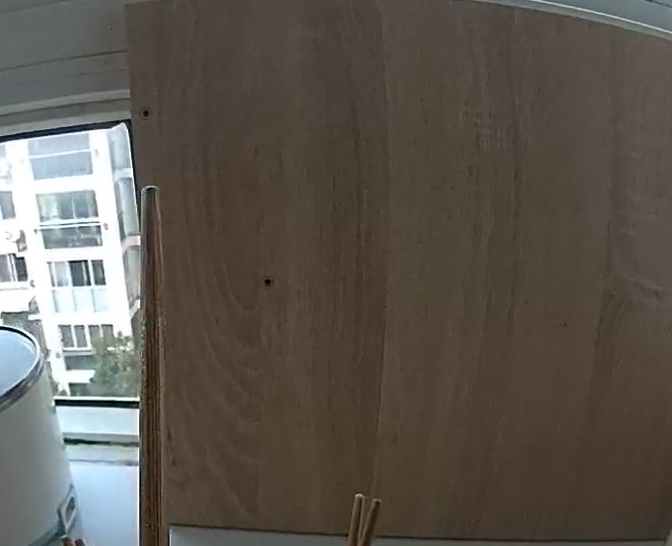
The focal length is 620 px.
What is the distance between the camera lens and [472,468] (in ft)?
1.522

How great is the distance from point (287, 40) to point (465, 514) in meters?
0.376

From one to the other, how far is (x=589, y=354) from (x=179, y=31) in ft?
1.210

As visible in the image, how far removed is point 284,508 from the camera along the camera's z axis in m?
0.466

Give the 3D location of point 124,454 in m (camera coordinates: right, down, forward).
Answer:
(-0.200, 0.172, 0.549)

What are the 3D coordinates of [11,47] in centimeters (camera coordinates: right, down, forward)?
(-22.9, -18.6, 41.0)

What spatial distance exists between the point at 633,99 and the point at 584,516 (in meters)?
0.330

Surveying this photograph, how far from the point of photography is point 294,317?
0.436 m

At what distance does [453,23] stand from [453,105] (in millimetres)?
58

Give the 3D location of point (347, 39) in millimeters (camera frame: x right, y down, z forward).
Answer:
(16, -157, 401)

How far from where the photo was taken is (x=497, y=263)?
434 millimetres

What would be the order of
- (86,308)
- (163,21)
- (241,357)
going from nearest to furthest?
1. (163,21)
2. (241,357)
3. (86,308)

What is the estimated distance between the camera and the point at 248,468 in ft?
1.502

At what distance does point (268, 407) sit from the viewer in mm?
449

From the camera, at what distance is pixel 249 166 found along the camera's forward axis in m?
0.415

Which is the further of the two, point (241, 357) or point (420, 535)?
point (420, 535)

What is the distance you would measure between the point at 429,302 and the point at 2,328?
35.0 centimetres

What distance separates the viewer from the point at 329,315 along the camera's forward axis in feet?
1.432

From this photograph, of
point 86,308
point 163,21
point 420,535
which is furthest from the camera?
point 86,308

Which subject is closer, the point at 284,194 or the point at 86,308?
the point at 284,194

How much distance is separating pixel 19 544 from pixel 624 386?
0.492m

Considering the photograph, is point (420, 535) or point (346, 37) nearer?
point (346, 37)

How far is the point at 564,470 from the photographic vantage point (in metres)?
0.467
